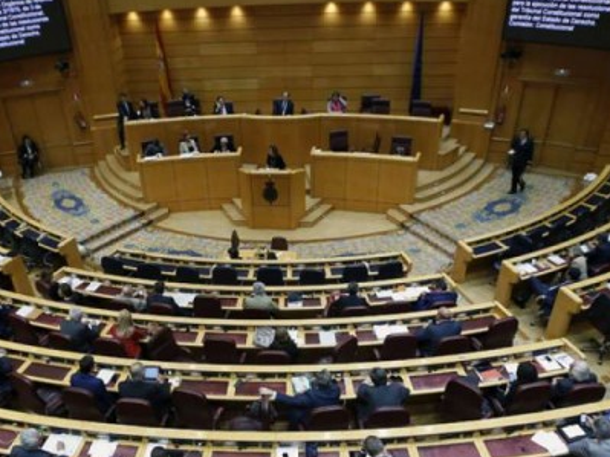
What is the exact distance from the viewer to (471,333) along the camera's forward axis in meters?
8.36

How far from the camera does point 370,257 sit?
10.9m

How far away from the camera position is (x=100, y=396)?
6826mm

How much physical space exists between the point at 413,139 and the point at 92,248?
8.52m

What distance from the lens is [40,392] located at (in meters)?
7.35

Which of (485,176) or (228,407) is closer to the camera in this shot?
(228,407)

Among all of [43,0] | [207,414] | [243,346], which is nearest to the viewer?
[207,414]

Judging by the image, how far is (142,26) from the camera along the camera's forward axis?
55.6ft

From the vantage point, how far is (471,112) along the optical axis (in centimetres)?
1617

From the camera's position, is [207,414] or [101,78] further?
[101,78]

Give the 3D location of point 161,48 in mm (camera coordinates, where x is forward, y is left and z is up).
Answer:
(17015, 4321, 5409)

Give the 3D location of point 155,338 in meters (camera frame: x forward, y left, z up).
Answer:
(7.80, 2.08, -1.53)

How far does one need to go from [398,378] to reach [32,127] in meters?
14.1

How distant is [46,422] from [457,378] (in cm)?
484

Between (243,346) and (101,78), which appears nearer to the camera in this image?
(243,346)

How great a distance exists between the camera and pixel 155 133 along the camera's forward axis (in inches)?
596

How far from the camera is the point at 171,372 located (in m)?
7.30

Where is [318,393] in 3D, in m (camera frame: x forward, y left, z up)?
(6.64, -0.15, -1.92)

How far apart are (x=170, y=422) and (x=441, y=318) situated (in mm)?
3955

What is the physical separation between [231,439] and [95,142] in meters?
13.1

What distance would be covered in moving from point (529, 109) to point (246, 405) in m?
12.3

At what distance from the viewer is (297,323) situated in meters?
8.34

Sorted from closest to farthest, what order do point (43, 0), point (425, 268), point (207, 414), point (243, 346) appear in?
point (207, 414) < point (243, 346) < point (425, 268) < point (43, 0)
